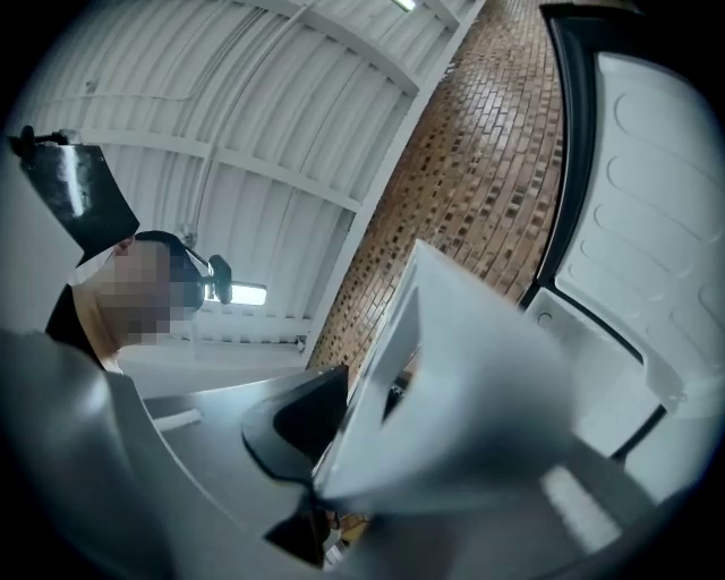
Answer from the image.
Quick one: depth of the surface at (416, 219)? 1.01m
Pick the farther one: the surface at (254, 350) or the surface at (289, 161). the surface at (254, 350)
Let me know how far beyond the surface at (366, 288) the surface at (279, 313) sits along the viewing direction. 0.61m
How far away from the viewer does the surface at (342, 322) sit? 1.48m
